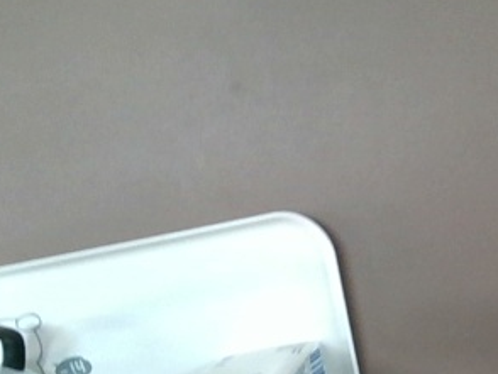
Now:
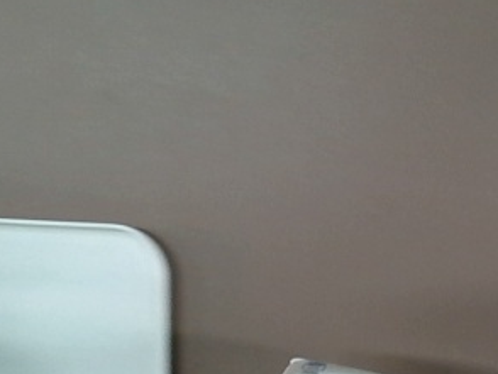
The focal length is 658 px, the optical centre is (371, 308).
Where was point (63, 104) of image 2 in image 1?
[195, 106]
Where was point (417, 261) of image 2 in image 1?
out of view
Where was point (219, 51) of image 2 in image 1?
[342, 11]
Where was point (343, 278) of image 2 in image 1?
out of view
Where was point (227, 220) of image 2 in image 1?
[385, 184]
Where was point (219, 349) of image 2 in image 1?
[402, 322]
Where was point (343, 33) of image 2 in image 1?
out of view
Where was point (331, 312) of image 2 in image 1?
out of view
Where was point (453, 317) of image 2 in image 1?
out of view
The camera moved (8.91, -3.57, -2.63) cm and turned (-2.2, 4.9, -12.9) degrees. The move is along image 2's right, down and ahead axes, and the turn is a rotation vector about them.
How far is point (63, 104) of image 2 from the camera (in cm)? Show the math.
In image 1: (195, 106)
Lens distortion: small
Corrected for the turn = (195, 106) rotated by (2.2, -4.9, 12.9) degrees = (186, 31)
Parallax in x = 186 - 63 = 123 px
Pixels from centre = 186 - 371 = -185 px
Depth = (focal length × move right - pixels from centre × move ahead) / parallax = (658 × 8.91 - (-185) × (-2.63)) / 123 = (5862.78 - 486.55) / 123 = 5376.23 / 123 = 43.7 cm
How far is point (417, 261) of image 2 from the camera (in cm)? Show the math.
In image 1: out of view, so can't triangulate
Depth ≈ 43.6 cm
